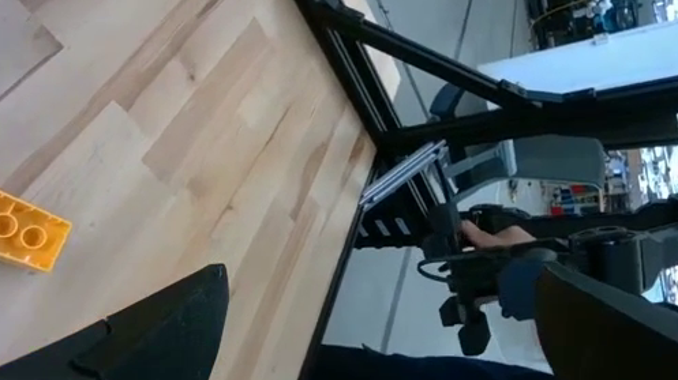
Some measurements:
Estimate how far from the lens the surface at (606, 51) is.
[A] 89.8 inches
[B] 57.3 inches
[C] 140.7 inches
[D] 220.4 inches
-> [C] 140.7 inches
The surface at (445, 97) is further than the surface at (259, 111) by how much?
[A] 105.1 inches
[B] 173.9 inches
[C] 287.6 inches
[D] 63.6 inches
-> [D] 63.6 inches
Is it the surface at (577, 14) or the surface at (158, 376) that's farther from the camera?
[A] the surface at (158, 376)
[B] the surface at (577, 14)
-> [B] the surface at (577, 14)
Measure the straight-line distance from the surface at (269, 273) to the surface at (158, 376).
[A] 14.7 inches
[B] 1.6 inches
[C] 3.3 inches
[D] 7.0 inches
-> [A] 14.7 inches
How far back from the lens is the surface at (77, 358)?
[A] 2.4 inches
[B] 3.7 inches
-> [A] 2.4 inches
